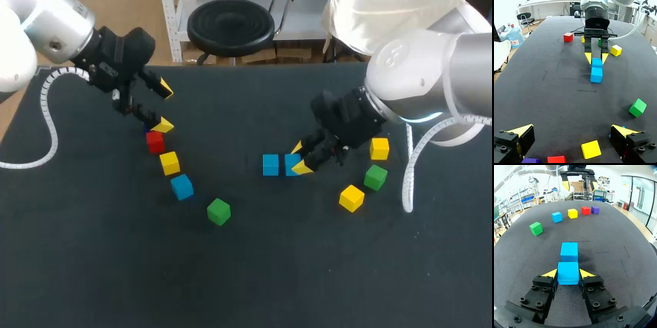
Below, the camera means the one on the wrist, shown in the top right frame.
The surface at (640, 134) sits 6.5 centimetres from the camera.
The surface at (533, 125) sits 21.5 centimetres from the camera.
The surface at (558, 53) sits 38.4 centimetres from the camera.
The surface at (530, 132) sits 9.0 centimetres from the camera.
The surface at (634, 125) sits 21.3 centimetres from the camera.
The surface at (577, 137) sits 20.3 centimetres from the camera.
